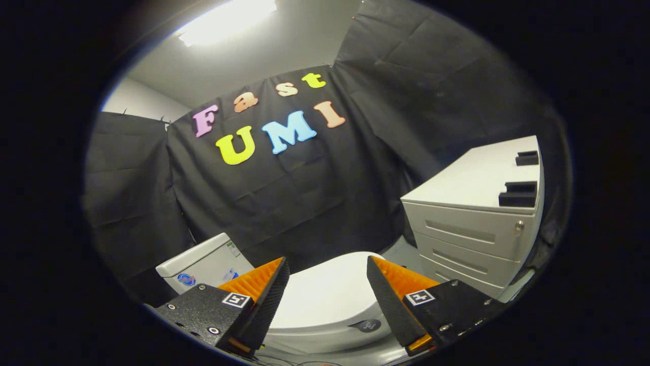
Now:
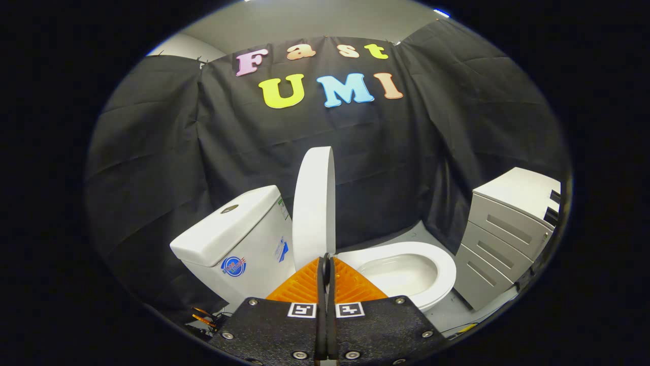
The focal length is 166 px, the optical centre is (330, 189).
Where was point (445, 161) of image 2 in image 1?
[403, 171]
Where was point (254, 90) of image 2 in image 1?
[213, 150]
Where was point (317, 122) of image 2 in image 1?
[270, 170]
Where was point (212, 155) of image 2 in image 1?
[192, 213]
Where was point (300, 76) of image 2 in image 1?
[248, 128]
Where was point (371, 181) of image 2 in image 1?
[334, 211]
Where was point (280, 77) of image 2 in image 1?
[231, 133]
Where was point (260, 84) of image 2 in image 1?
[217, 143]
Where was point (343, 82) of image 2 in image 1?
[285, 125]
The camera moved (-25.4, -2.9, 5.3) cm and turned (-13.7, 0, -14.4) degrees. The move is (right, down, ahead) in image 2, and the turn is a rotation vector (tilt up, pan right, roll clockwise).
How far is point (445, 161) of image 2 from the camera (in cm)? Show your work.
Same point in image 1: (403, 171)
Lens distortion: too large to triangulate
Estimated depth ≈ 94.3 cm
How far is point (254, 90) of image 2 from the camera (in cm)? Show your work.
Same point in image 1: (213, 150)
Lens distortion: too large to triangulate
Estimated depth ≈ 82.7 cm
